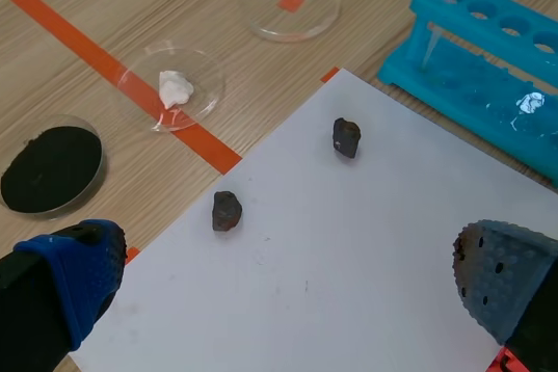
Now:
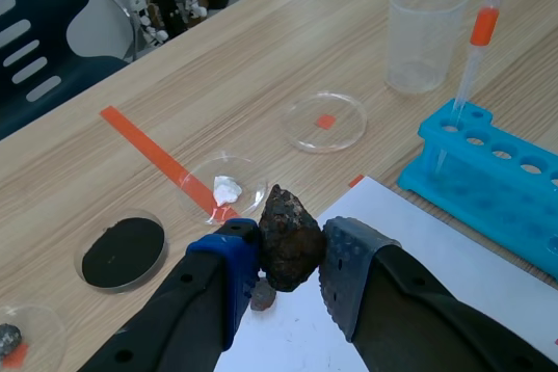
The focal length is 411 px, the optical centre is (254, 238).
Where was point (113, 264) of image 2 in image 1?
[41, 184]
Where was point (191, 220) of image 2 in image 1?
[134, 127]
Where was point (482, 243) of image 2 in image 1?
[474, 144]
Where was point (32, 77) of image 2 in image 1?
out of view
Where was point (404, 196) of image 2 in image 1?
[386, 92]
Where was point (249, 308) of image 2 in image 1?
[211, 228]
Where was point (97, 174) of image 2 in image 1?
[9, 73]
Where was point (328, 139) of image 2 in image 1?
[296, 25]
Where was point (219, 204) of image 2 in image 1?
[167, 106]
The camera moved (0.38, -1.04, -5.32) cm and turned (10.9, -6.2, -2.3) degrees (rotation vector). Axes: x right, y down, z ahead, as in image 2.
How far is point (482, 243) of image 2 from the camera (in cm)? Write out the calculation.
Same point in image 1: (474, 144)
Lens distortion: small
Without the rotation = (474, 144) rotated by (-10.9, 6.2, 2.3) degrees = (531, 230)
Shift in x = 531 − 482 = 49 px
Pixels from centre = 531 − 254 = 277 px
Depth = (focal length × move right − pixels from centre × move ahead) ÷ shift = (411 × 0.38 − 277 × (-5.32)) ÷ 49 = (156.18 − (-1473.64)) ÷ 49 = 1629.82 ÷ 49 = 33.3 cm
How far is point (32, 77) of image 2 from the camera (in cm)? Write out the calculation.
Same point in image 1: out of view, so can't triangulate
Depth by eye ≈ 108.6 cm
